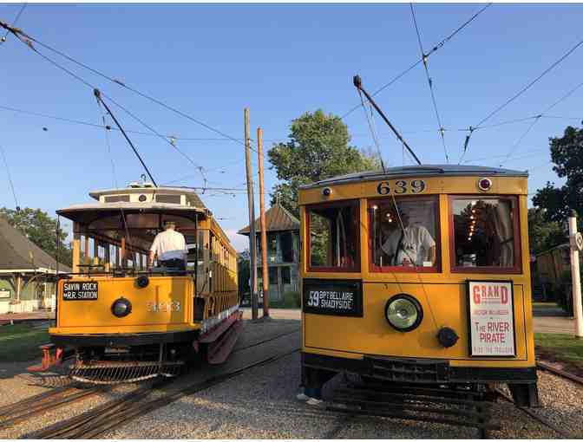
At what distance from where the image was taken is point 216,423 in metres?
5.35

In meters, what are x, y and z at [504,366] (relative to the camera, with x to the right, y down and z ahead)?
(2.05, 1.40, 4.79)

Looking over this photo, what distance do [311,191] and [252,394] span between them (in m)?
2.86

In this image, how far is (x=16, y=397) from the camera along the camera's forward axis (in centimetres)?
685

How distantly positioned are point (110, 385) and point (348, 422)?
393 cm

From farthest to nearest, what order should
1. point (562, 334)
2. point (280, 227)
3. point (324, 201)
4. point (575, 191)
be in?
1. point (280, 227)
2. point (575, 191)
3. point (562, 334)
4. point (324, 201)

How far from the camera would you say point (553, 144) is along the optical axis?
29.5 m

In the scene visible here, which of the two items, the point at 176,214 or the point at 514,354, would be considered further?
the point at 176,214

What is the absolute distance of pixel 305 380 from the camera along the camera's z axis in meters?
5.81

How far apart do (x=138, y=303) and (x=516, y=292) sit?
4.88 m

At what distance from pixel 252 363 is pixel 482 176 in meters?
5.78

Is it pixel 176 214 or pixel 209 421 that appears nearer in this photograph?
pixel 209 421

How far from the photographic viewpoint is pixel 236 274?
15547mm

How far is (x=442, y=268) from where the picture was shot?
5.02 m

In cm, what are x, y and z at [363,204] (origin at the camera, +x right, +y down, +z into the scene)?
(79, -19, 545)

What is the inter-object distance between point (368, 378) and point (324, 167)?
37.5 meters

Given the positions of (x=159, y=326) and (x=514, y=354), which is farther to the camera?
(x=159, y=326)

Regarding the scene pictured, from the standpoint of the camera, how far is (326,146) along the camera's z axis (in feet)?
142

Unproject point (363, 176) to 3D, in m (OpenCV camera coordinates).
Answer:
(0.82, -0.50, 5.61)

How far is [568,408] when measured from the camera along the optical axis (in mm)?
5676

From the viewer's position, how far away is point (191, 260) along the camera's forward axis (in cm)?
877

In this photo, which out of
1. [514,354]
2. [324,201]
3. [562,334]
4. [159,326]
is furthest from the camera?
[562,334]

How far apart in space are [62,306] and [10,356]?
4954 mm
